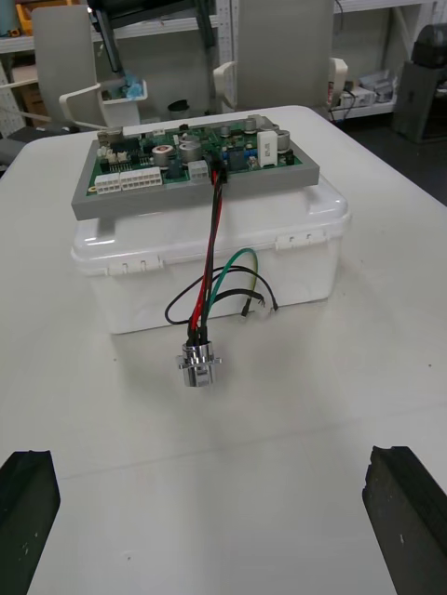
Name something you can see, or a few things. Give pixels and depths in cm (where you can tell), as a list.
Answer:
- plug [222, 177]: 28.0 cm
- wires [211, 251]

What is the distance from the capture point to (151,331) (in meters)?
0.380

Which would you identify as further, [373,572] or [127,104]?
[127,104]

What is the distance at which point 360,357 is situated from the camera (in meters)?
0.334

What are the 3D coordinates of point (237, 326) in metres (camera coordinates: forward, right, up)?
(0.376, 0.018, -0.032)

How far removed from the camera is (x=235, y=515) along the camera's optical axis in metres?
0.242

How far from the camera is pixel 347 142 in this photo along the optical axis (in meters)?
0.762

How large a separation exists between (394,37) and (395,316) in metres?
3.018

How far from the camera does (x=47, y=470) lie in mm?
97

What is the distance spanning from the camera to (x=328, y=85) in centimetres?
167.7

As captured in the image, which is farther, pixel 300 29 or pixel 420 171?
pixel 420 171

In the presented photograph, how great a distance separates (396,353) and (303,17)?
1.765 metres

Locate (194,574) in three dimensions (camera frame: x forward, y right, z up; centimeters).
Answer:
(21.9, -1.6, -16.9)

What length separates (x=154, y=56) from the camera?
2338mm

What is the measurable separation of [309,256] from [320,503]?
204 mm

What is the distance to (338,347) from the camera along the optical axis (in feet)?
1.134

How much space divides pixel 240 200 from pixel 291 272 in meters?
0.095

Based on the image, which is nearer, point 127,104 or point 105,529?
point 105,529
